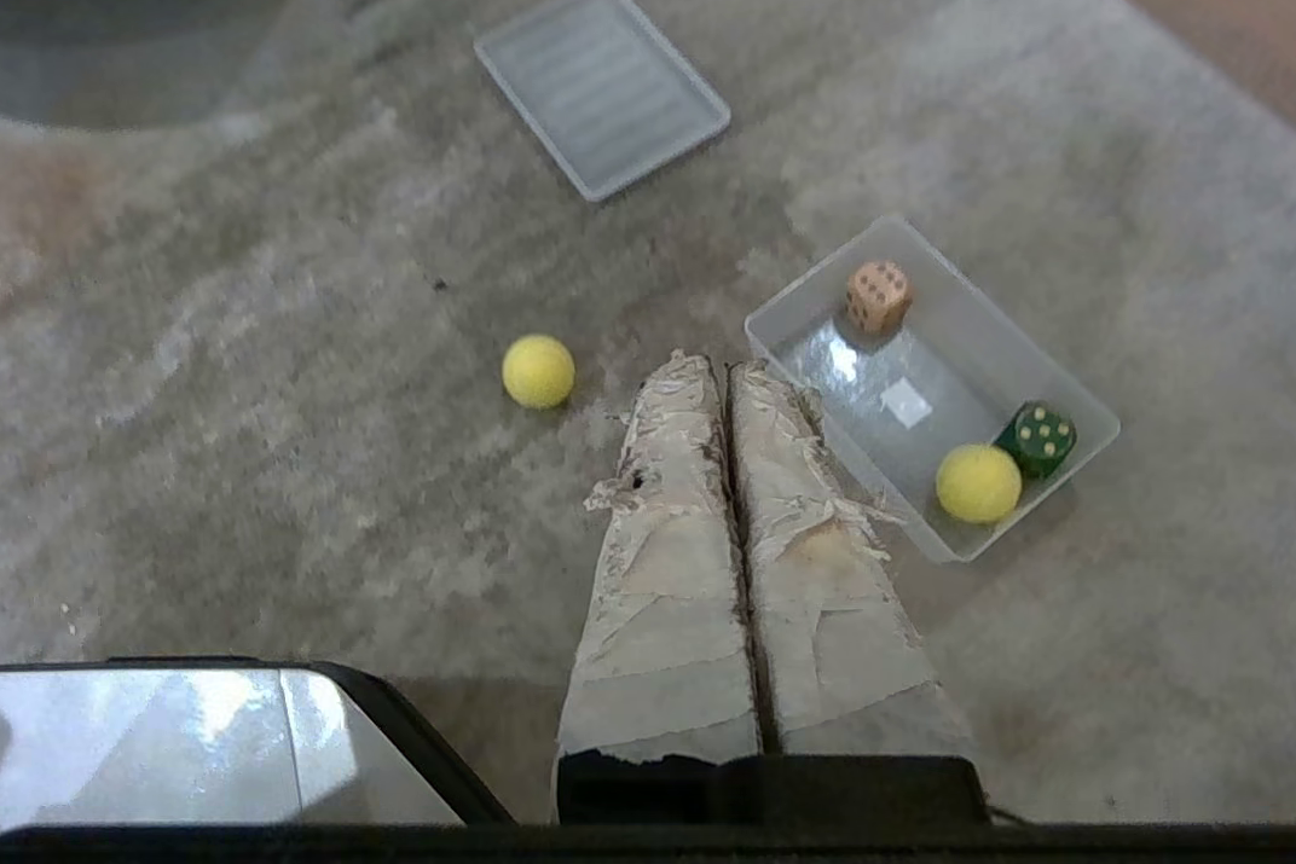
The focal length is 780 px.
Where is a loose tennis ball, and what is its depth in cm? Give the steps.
Position in the image: (537, 371)
Edges: (533, 408), (543, 335)
Apparent span = √((543 − 533)² + (408 − 335)²) = 74 px
Real span ≈ 6.6 cm
Depth = focal length × real span / apparent span = 780 × 6.6 / 74 = 69.6 cm
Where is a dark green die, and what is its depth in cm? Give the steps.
Position in the image: (1035, 436)
Edges: (1018, 468), (1058, 411)
Apparent span = √((1058 − 1018)² + (468 − 411)²) = 70 px
Real span ≈ 5.7 cm
Depth = focal length × real span / apparent span = 780 × 5.7 / 70 = 63.5 cm
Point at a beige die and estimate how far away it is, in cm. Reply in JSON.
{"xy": [878, 294], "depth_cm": 69.4}
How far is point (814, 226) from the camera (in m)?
0.783
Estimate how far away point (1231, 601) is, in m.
0.633
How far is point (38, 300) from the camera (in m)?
0.838
